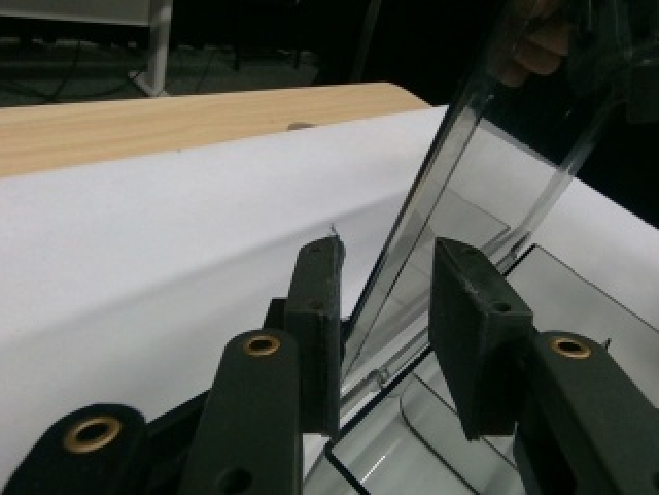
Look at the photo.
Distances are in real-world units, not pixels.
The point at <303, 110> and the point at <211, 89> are 1.60 meters apart.
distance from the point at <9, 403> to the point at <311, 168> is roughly 0.22 meters
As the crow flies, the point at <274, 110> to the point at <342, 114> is 0.08 meters.
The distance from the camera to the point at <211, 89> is 1.88 meters.
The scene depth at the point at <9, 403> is 0.15 meters.
